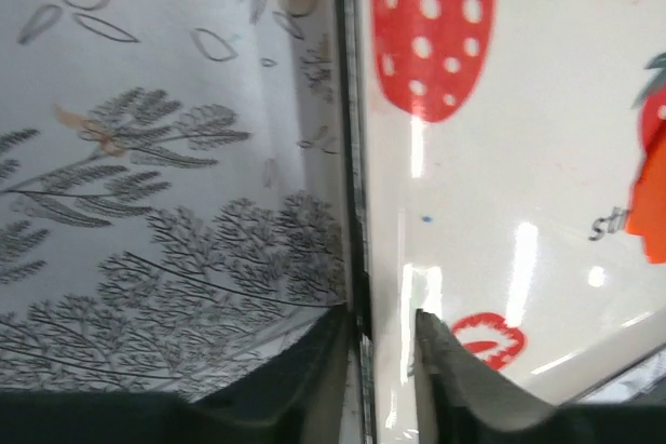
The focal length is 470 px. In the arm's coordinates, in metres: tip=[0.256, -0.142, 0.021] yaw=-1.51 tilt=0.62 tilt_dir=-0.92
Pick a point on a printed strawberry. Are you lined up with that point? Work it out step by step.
Printed strawberry: pixel (431, 32)
Spot straight below the gripper: (376, 313)
Gap right in the picture ≈ 0.019 m
Gap up in the picture ≈ 0.083 m
Picture right, in the arm's axes = (cos(yaw), sin(yaw)) = (cos(-1.51), sin(-1.51)) = (0.061, -0.998)
Picture up, in the arm's axes = (-sin(yaw), cos(yaw)) = (0.998, 0.061)
Move = gap right × picture right + gap up × picture up = 0.019 × (0.061, -0.998) + 0.083 × (0.998, 0.061) = (0.084, -0.014) m
New position = tip + move = (0.256, -0.142) + (0.084, -0.014) = (0.340, -0.156) m
Length of the move = √(0.084² + (-0.014)²) = 0.085 m
Lined up (within 0.02 m)? 0.085 ≥ 0.02, so no
